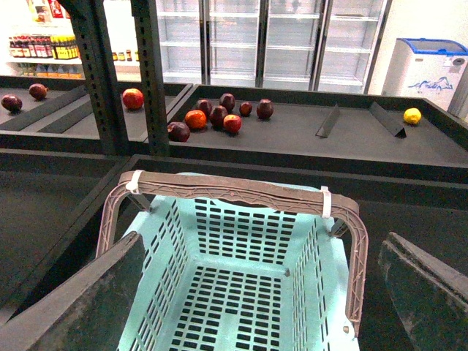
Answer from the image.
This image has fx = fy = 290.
Question: If the black post @ (143, 25) and the red fruit @ (232, 122) were towed in a line straight toward the camera, would the red fruit @ (232, 122) be in front?
Options: yes | no
Answer: no

Question: If a grayscale depth render shows close things white and distant things black, which would be blacker, the black post @ (143, 25) or the red fruit @ (232, 122)?
Options: the red fruit | the black post
Answer: the red fruit

Question: After rotating the frame by 180°, which direction from the yellow fruit @ (412, 117), right or left, would you look to find the black post @ (143, 25)?
Options: right | left
Answer: right

Question: If the black post @ (143, 25) were pushed sideways until it fit snugly against the red fruit @ (232, 122), which way would it travel in the photo, right or left?
Options: left | right
Answer: right

Question: Which should a helper touch first if told to work through the objects from left to right in this photo, the red fruit @ (232, 122) or the yellow fruit @ (412, 117)?
Options: the yellow fruit | the red fruit
Answer: the red fruit

